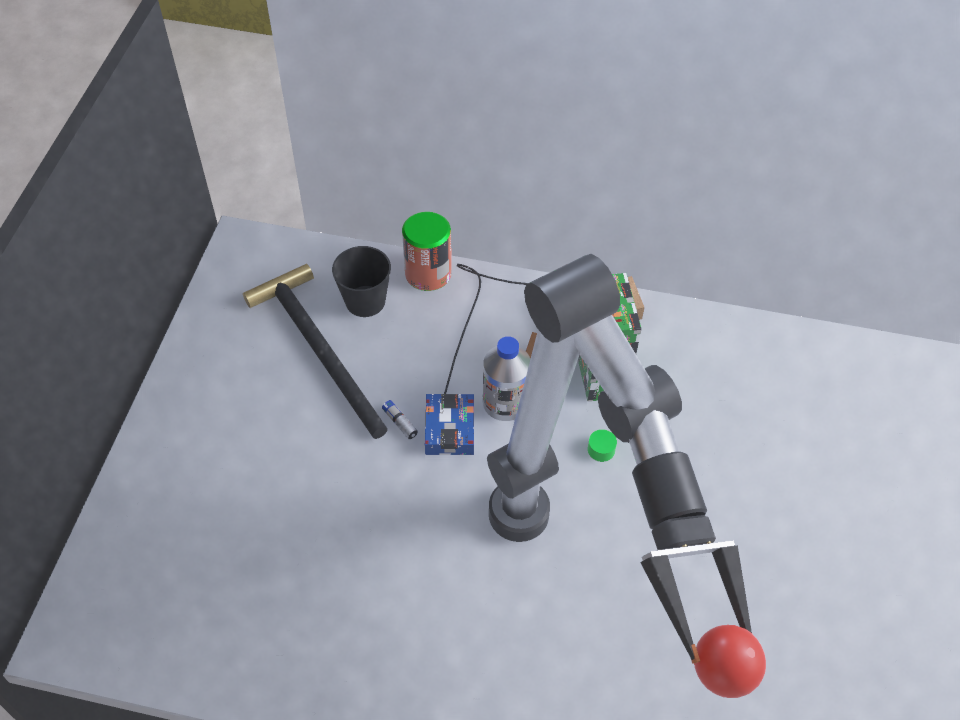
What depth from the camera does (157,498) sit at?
1.573 meters

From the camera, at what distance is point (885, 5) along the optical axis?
1.684 meters

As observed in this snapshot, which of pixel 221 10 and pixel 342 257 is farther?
pixel 221 10

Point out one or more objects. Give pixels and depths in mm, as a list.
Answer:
- cup (362, 275): 1773 mm
- battery (399, 419): 1630 mm

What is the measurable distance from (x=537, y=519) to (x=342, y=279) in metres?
0.498

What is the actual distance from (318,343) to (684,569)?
0.624 meters

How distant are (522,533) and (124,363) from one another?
0.633 meters

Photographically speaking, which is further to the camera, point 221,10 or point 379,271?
point 221,10

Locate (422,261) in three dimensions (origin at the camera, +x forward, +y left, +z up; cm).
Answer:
(172.6, 8.7, 15.0)

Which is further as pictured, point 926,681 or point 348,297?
point 348,297

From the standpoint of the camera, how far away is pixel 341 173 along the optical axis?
2239 millimetres

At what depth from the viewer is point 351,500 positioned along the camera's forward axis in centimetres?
157.4

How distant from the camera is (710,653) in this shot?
44.30 inches

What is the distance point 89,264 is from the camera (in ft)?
4.900

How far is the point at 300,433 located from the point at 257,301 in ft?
0.801

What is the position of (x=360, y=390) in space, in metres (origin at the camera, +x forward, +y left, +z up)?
(1.655, 0.174, -0.044)

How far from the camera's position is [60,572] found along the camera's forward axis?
150.8 cm

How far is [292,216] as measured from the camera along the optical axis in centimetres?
305.7
